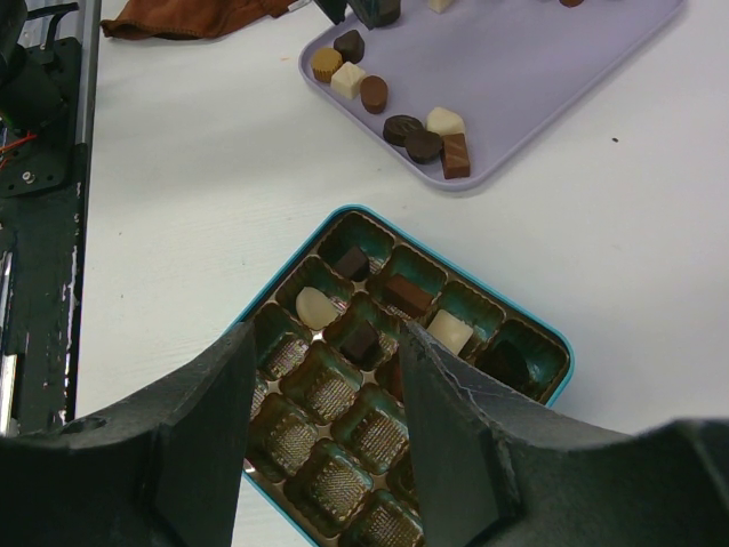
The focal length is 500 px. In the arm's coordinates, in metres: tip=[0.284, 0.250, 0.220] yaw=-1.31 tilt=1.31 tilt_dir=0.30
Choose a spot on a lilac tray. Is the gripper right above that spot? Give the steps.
Lilac tray: at (499, 59)
Spot straight below the gripper: (368, 421)
Error right in the picture ≈ 0.128 m
Error up in the picture ≈ 0.313 m
Picture right, in the arm's axes = (cos(yaw), sin(yaw)) = (cos(-1.31), sin(-1.31)) = (0.258, -0.966)
Picture up, in the arm's axes = (-sin(yaw), cos(yaw)) = (0.966, 0.258)
Move = error right × picture right + error up × picture up = 0.128 × (0.258, -0.966) + 0.313 × (0.966, 0.258) = (0.335, -0.043) m
New position = tip + move = (0.284, 0.250) + (0.335, -0.043) = (0.619, 0.207) m
Length of the move = √(0.335² + (-0.043)²) = 0.338 m
Lined up (within 0.02 m)? 0.338 ≥ 0.02, so no
